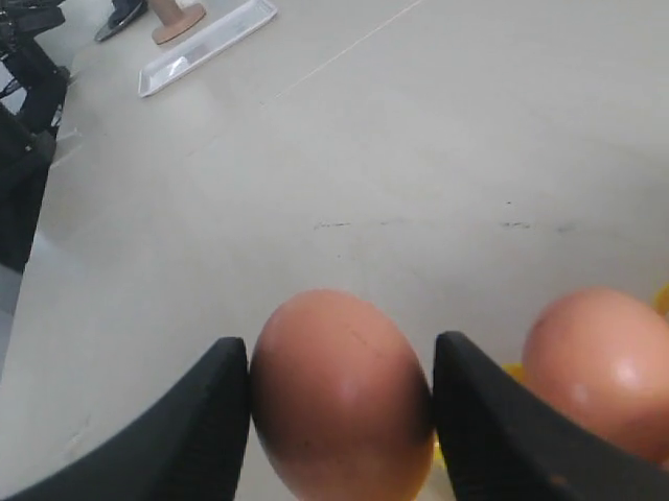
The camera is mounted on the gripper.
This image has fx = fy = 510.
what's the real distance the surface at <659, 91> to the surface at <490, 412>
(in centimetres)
Roughly 29.3 centimetres.
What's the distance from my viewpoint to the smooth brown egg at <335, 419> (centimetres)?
Approximately 10.1 centimetres.
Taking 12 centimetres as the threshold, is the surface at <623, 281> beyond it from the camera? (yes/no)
yes
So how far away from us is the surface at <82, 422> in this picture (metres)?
That's 0.319 metres.
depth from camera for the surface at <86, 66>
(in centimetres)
Depth: 121.2 centimetres.
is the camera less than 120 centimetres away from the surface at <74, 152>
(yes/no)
yes
